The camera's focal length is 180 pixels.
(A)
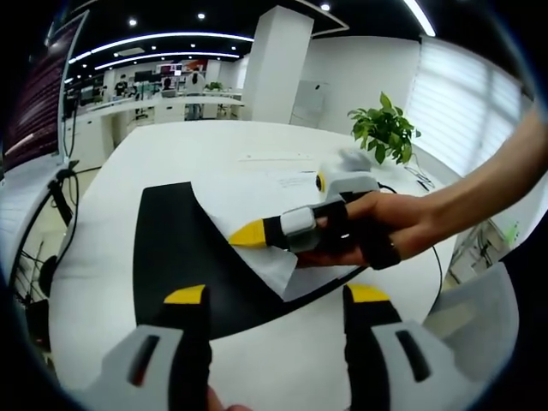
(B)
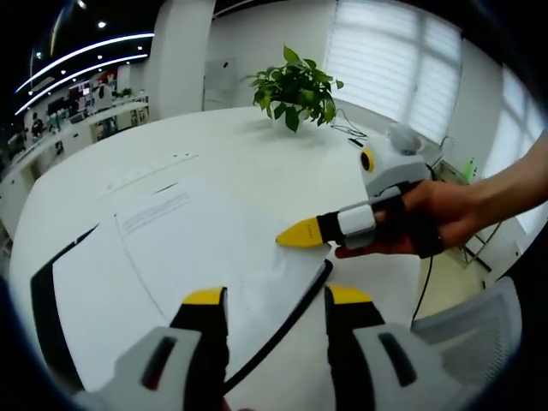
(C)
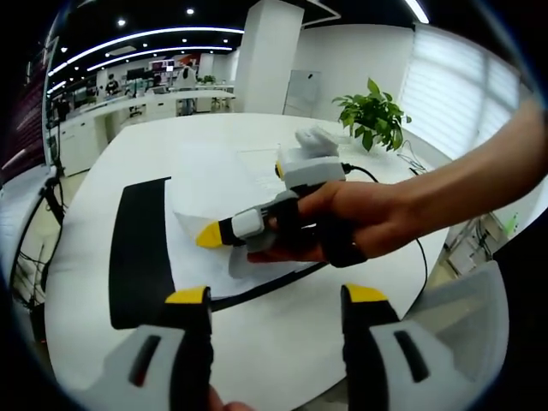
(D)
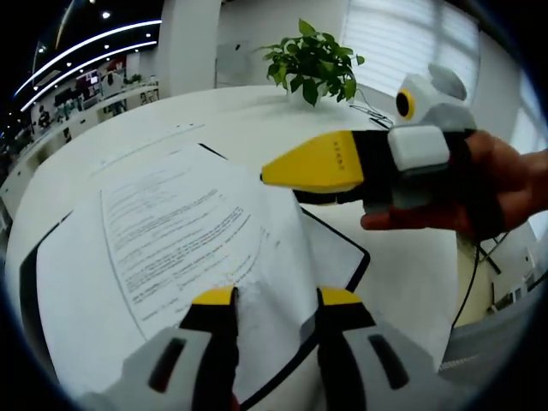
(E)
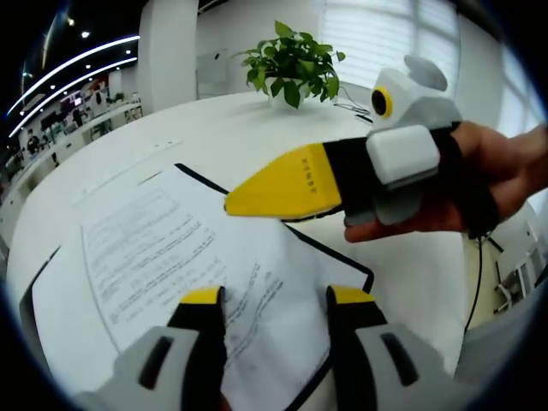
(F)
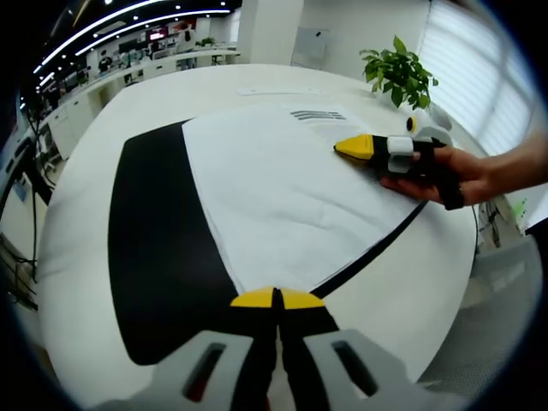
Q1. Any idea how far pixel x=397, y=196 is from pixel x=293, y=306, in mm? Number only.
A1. 201

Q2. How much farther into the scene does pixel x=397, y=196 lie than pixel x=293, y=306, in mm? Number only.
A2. 115

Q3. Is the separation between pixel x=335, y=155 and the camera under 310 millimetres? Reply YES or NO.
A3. YES

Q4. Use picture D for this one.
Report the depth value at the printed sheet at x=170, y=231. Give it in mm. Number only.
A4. 149

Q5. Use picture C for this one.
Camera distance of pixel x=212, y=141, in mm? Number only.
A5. 570

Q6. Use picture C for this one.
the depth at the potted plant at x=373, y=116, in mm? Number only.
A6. 690

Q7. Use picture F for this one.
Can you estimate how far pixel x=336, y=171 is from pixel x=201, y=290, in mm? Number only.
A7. 191

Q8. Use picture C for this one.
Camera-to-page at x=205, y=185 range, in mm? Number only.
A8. 358

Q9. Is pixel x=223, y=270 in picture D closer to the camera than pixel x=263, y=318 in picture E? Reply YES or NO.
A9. NO

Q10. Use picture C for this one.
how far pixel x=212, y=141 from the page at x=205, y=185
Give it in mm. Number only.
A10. 286

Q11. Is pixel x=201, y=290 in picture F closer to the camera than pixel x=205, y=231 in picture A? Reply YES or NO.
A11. YES

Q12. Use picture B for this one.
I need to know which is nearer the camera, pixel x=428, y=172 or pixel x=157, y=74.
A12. pixel x=428, y=172

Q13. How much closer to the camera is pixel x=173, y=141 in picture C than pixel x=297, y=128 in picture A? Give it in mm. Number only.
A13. 587

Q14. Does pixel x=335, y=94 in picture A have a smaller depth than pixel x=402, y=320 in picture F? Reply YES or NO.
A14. NO

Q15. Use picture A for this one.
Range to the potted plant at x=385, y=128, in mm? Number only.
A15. 711

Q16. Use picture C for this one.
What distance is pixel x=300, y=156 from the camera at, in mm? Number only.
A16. 188

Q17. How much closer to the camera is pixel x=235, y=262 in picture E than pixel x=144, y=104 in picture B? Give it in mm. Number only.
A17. 1381

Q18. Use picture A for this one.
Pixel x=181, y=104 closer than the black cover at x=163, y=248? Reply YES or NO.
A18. NO

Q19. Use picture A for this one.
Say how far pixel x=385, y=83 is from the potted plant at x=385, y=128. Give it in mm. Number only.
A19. 2119

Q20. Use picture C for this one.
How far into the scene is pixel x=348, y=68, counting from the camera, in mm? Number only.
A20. 2135

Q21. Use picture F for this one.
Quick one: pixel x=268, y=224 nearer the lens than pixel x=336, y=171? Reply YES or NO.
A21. YES

